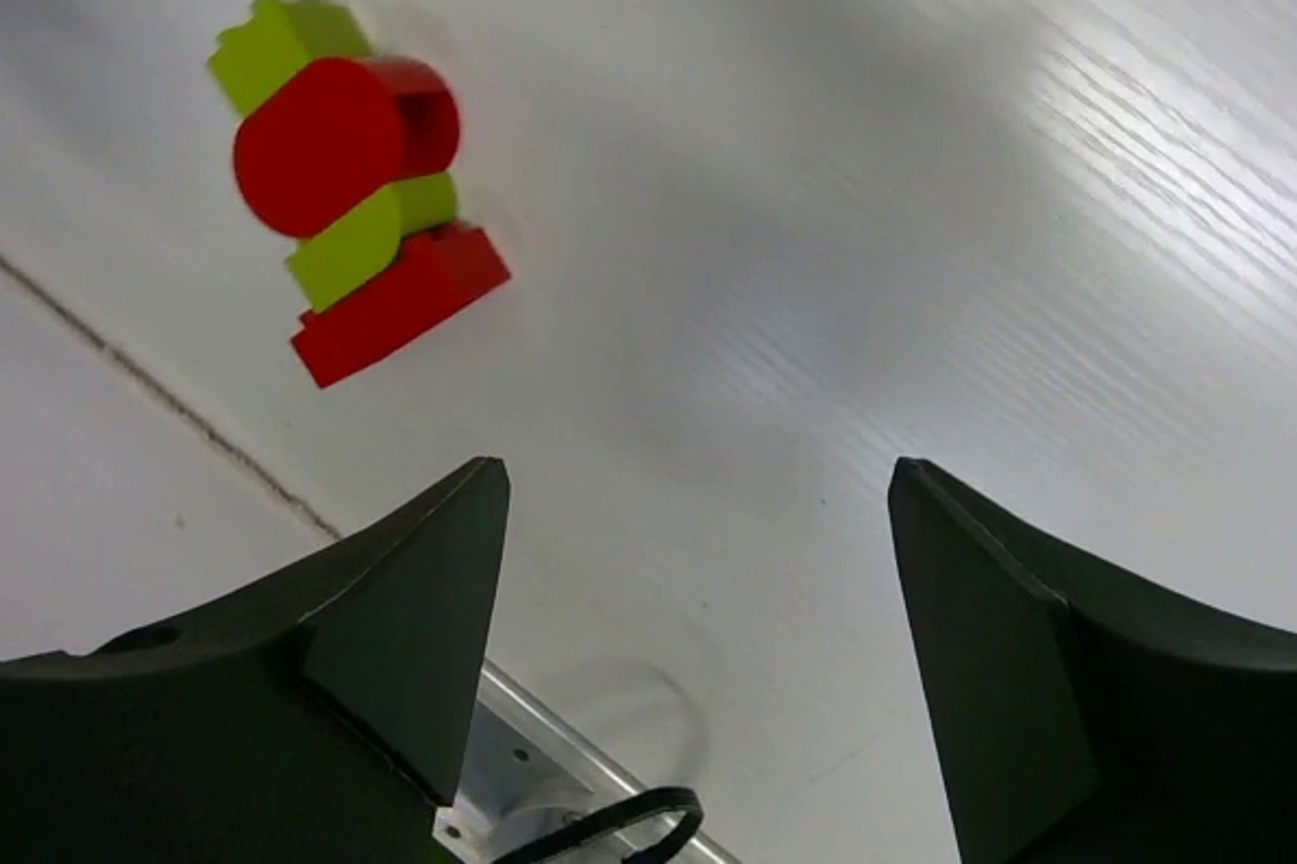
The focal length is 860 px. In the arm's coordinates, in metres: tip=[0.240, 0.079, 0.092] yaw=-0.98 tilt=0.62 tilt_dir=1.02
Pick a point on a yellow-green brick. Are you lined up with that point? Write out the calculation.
Yellow-green brick: pixel (288, 35)
Where the gripper would land if lowered straight down: (805, 322)
Offset right in the picture ≈ -0.139 m
Offset up in the picture ≈ 0.080 m
Picture right, in the arm's axes = (cos(yaw), sin(yaw)) = (cos(-0.98), sin(-0.98)) = (0.557, -0.830)
Picture up, in the arm's axes = (-sin(yaw), cos(yaw)) = (0.830, 0.557)
Move = offset right × picture right + offset up × picture up = -0.139 × (0.557, -0.830) + 0.080 × (0.830, 0.557) = (-0.011, 0.160) m
Target = tip + move = (0.240, 0.079) + (-0.011, 0.160) = (0.229, 0.239) m
Length of the move = √((-0.011)² + 0.160²) = 0.160 m
Lined up (within 0.02 m)? 0.160 ≥ 0.02, so no
